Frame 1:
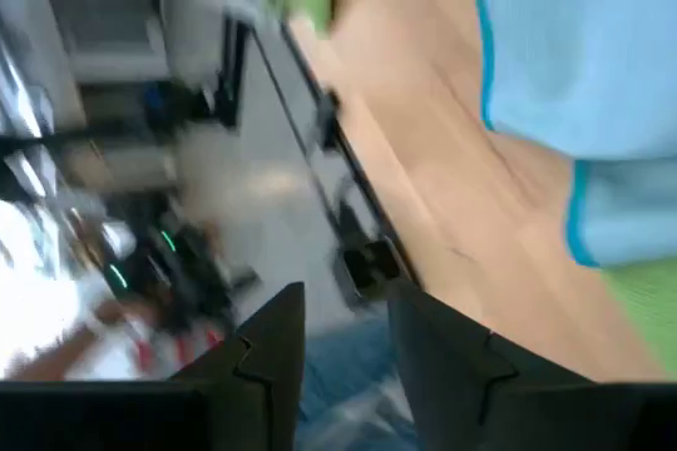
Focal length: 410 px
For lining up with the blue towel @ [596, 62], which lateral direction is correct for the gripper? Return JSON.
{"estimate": "right"}
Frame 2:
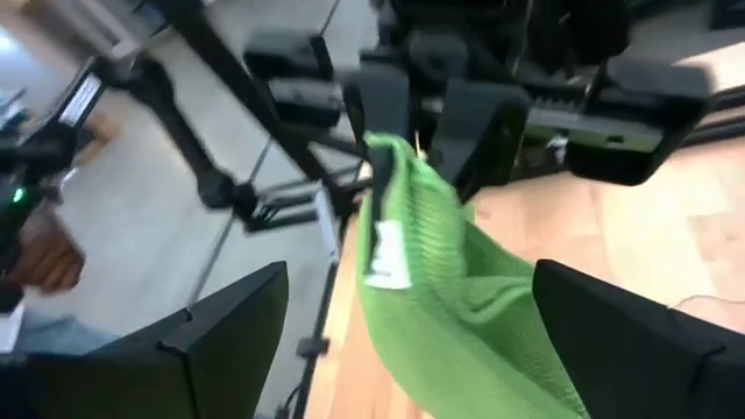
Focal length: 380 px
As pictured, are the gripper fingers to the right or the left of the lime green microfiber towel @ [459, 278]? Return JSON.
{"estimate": "left"}
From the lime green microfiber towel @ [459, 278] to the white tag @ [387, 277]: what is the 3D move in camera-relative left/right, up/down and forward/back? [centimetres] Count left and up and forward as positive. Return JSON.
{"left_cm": 2.0, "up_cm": 0.0, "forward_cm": 0.1}
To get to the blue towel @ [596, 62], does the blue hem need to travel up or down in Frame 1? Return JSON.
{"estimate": "up"}
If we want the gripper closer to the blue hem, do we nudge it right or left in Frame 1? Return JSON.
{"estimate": "right"}
